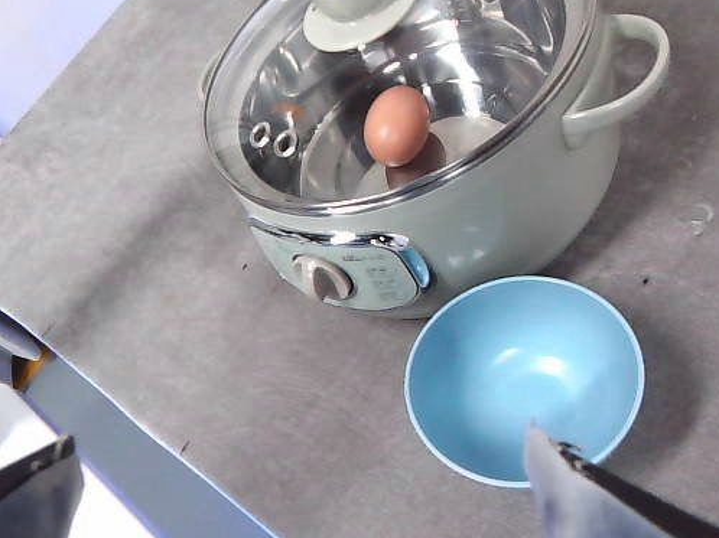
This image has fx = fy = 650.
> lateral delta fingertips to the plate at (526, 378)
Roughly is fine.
About 0.13 m right.
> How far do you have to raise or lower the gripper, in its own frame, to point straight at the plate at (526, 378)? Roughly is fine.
Shift 0.10 m down.
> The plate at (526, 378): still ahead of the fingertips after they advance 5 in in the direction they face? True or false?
true
